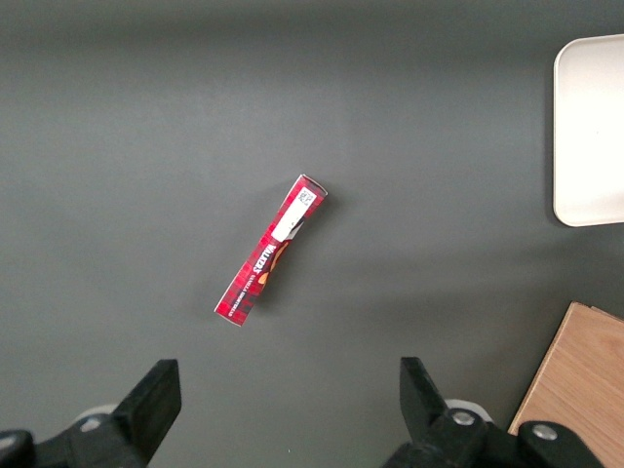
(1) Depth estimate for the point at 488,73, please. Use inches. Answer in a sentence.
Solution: Seen from the camera, the point at 488,73 lies at a depth of 20.7in.
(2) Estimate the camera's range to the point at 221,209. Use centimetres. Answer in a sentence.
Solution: Looking through the camera, the point at 221,209 is about 55.6cm away.
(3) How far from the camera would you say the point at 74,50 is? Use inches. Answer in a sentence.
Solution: The camera sees the point at 74,50 at a depth of 20.4in.
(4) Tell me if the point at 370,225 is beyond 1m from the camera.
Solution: No.
